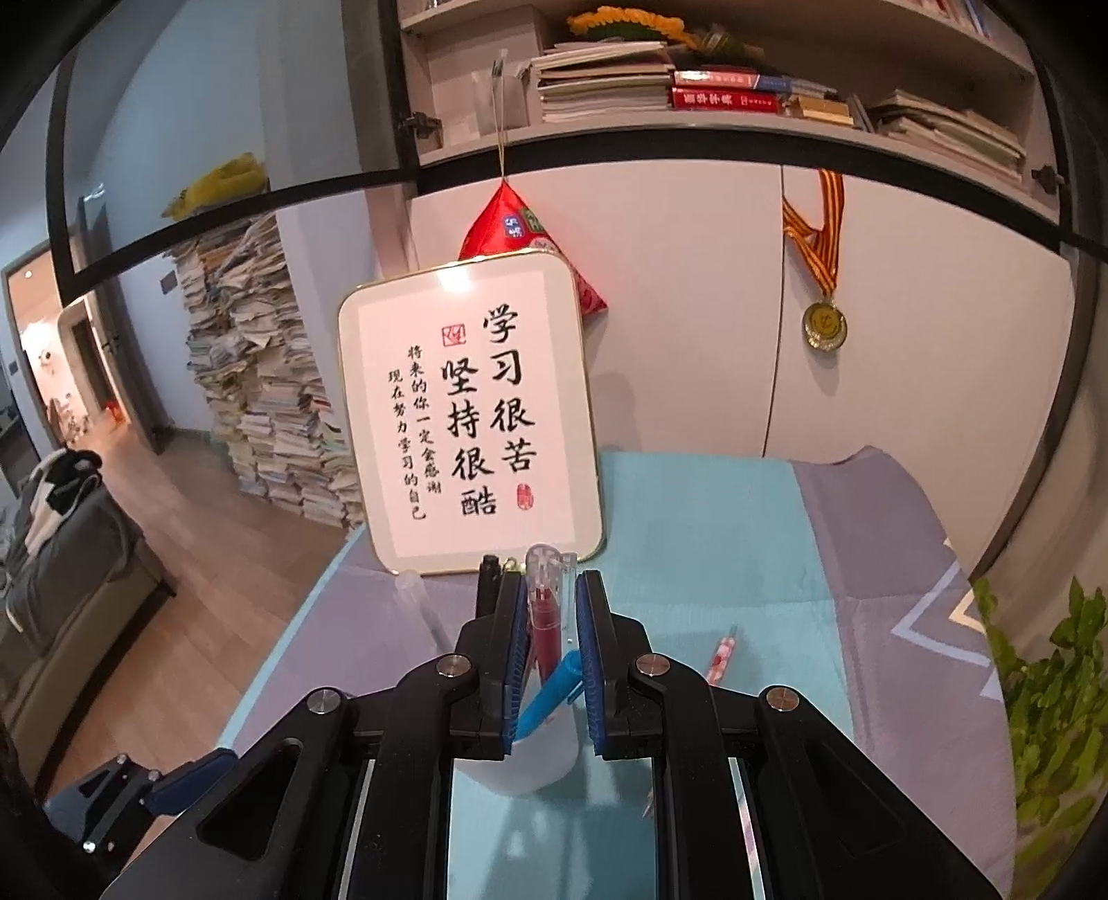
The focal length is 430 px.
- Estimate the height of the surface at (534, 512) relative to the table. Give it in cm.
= 4.2
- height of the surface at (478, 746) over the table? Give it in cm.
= 18.2
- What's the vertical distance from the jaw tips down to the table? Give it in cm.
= 15.2
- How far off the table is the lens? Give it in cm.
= 25.7
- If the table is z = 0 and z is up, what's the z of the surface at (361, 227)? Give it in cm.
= 27.8
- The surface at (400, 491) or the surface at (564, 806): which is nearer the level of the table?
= surface at (564, 806)
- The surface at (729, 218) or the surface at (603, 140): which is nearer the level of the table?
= surface at (729, 218)
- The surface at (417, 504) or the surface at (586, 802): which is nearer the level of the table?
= surface at (586, 802)
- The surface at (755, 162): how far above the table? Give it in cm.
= 30.7
